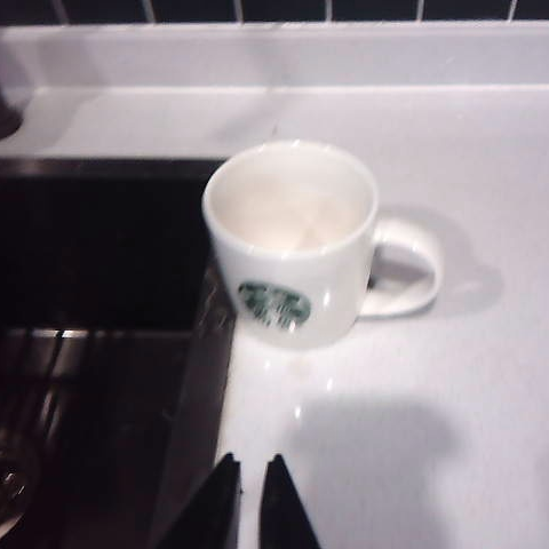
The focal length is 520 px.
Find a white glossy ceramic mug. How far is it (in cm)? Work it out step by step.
Position in the image: (291, 206)
Endpoints: (285, 141), (354, 322)
Size in the image = sqrt((354 - 285)^2 + (322 - 141)^2) = 194 px
Real size ≈ 10.8 cm
Depth = focal length * real size / size in the image = 520 * 10.8 / 194 = 28.9 cm
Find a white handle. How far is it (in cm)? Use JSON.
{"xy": [384, 302], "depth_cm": 30.0}
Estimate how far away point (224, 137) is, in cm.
44.1
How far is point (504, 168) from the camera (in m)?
0.407
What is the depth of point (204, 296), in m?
0.326
